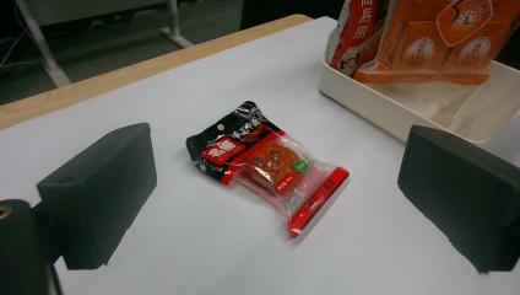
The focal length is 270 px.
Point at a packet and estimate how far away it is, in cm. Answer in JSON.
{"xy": [244, 151], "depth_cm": 28.8}
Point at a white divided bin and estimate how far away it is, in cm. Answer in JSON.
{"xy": [470, 111], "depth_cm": 38.4}
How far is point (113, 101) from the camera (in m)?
0.347
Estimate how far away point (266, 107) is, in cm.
37.4
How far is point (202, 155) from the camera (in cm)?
28.3
